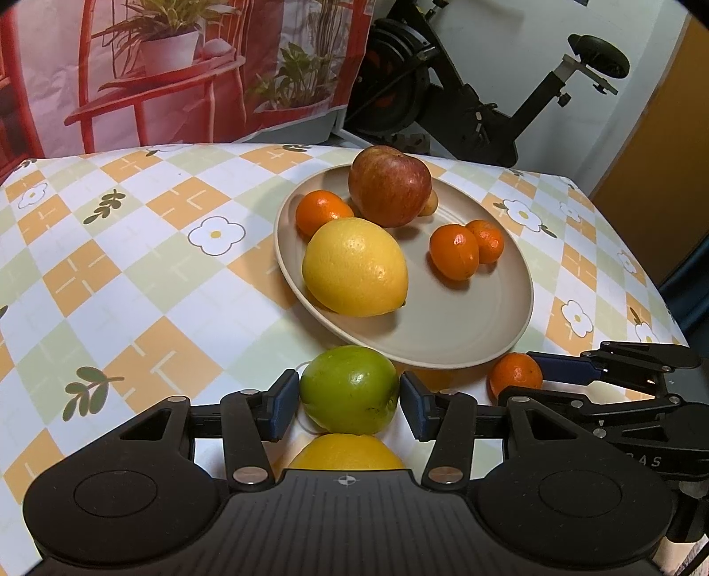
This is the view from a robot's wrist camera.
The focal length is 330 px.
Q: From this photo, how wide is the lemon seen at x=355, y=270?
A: Roughly 2in.
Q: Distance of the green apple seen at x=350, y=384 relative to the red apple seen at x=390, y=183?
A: Roughly 6in in a straight line.
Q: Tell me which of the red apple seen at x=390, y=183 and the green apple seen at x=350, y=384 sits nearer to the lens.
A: Going with the green apple.
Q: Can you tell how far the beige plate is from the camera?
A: It's about 9in away.
